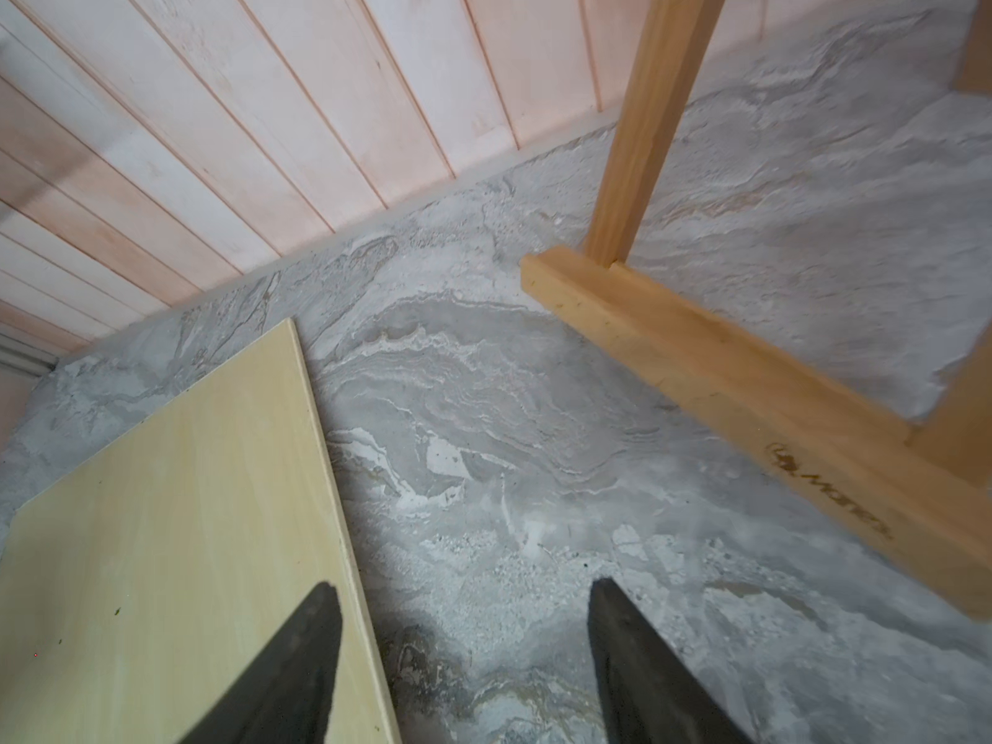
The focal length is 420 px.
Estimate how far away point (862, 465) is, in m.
0.13
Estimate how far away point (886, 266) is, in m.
0.20
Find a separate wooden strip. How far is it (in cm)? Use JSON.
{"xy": [819, 438], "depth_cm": 13.4}
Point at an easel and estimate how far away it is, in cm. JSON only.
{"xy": [898, 478], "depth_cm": 12.4}
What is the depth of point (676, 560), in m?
0.19
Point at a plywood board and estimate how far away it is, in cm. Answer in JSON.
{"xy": [170, 551], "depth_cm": 28.9}
